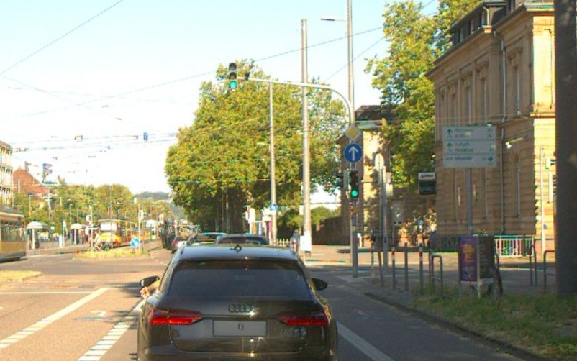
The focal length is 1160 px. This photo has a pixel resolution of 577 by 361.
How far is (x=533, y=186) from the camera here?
167 feet

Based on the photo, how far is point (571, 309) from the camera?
19.1 m

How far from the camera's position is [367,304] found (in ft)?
78.1

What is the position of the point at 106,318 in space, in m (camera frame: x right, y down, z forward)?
(-3.22, 2.33, 20.32)

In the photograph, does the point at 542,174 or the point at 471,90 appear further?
the point at 471,90

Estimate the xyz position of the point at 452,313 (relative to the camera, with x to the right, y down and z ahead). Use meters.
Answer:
(2.74, 2.12, 19.59)

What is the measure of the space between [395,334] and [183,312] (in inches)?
325

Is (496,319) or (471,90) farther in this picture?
(471,90)

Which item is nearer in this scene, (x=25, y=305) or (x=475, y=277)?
(x=475, y=277)

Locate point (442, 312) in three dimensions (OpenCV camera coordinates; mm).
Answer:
(2657, 2184, 20202)

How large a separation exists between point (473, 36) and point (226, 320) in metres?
49.6

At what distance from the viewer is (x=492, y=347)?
615 inches

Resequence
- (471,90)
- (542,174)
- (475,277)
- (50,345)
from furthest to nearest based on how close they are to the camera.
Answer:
(471,90) > (542,174) > (475,277) > (50,345)

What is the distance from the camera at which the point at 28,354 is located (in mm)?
14544

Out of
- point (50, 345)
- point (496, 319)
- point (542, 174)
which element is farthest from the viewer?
point (542, 174)

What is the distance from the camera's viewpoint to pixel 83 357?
1428 centimetres

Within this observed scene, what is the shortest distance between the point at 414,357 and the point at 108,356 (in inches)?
149

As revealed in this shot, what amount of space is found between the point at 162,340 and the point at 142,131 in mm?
40330

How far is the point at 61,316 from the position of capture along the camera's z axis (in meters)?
21.0

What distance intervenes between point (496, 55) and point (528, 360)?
43.4 m

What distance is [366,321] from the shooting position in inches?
770

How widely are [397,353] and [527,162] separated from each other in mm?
38479

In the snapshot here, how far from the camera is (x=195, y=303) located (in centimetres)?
982
